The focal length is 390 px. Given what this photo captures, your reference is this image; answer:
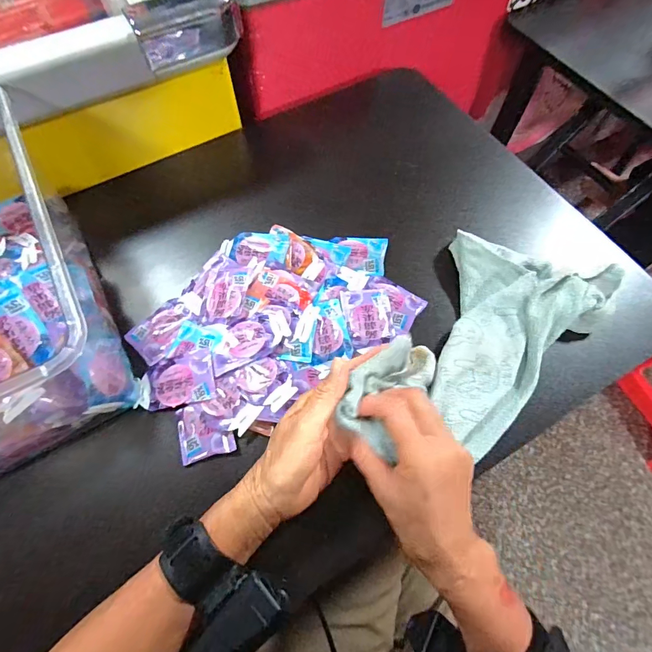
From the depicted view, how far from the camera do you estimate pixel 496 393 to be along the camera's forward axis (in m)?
0.347

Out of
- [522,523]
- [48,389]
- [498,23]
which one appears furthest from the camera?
[522,523]

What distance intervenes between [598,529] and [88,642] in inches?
44.77

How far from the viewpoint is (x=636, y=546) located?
0.945 meters

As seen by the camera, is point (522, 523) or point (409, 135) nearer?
point (409, 135)

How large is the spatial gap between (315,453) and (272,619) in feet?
0.335

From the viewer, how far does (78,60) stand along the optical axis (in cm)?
36.2

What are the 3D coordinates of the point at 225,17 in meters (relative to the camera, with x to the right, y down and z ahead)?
(-0.104, -0.320, 0.402)

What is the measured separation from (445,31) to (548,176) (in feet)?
1.071

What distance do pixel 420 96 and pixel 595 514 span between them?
3.477 ft

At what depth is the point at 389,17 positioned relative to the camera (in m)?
0.545

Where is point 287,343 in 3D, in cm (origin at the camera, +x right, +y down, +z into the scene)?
(-3.7, 1.7, 37.1)

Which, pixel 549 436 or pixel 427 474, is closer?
pixel 427 474

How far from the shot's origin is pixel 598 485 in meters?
1.002

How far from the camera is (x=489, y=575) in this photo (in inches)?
10.64

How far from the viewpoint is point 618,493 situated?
996 millimetres

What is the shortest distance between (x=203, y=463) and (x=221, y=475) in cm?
2.1

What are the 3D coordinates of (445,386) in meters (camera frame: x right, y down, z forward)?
(0.104, 0.052, 0.338)

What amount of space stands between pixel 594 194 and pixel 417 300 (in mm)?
526

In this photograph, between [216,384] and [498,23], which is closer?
[216,384]

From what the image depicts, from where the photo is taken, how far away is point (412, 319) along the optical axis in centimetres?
38.7

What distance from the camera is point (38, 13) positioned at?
0.768 m

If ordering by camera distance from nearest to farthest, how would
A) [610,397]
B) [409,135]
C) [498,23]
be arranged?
[409,135]
[498,23]
[610,397]
